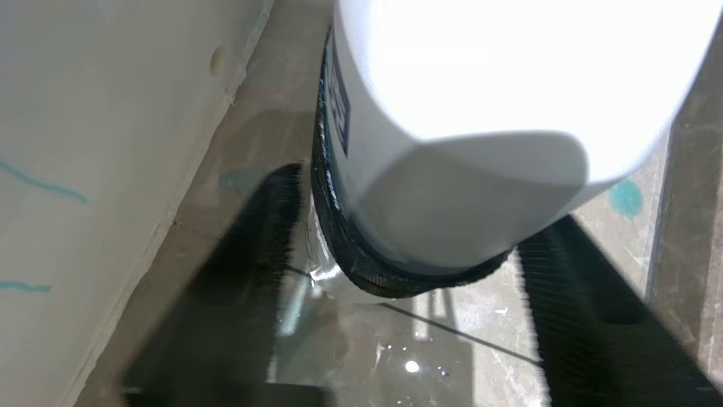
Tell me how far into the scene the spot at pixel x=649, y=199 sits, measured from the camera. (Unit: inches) 12.6in
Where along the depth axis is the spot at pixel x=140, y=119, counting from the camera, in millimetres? 214mm
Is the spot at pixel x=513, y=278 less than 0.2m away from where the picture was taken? no
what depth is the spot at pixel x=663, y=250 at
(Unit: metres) 0.301m
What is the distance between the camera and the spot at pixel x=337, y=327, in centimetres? 27.1cm
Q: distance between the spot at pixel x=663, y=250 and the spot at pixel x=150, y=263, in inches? 13.3in
